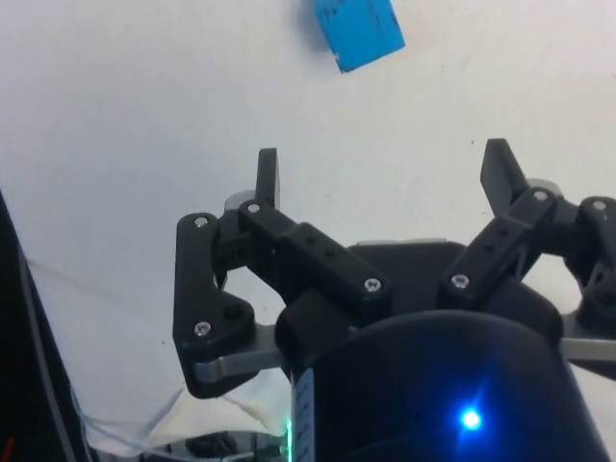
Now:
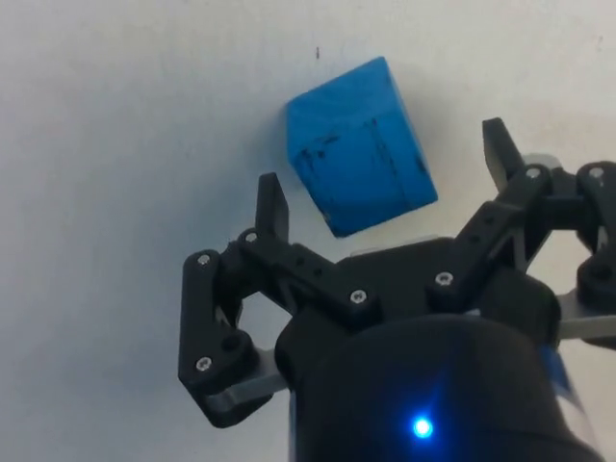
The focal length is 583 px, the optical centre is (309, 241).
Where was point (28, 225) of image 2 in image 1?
[136, 77]
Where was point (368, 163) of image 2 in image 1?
[364, 20]
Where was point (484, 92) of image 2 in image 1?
out of view
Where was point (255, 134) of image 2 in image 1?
[291, 12]
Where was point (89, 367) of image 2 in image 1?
[164, 194]
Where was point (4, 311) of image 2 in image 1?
[111, 144]
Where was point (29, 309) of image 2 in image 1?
[128, 143]
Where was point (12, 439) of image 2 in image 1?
[101, 255]
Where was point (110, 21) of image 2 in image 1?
out of view
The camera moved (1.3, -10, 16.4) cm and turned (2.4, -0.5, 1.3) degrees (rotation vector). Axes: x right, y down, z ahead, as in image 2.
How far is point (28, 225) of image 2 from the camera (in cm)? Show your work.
Match in image 1: (136, 77)
Lens distortion: small
Corrected for the turn = (136, 77) rotated by (-2.4, 0.5, -1.3) degrees = (140, 107)
Shift in y = 107 - 225 = -118 px
Pixels from centre = 107 - 241 = -134 px
Depth = (focal length · move down - pixels from centre · move ahead) / shift = (583 · (-10) - (-134) · 16.4) / (-118) = (-5830 - (-2197.6)) / (-118) = -3632.4 / (-118) = 30.8 cm
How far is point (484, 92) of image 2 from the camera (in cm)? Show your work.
Match in image 1: out of view, so can't triangulate
Estimated depth ≈ 27.8 cm
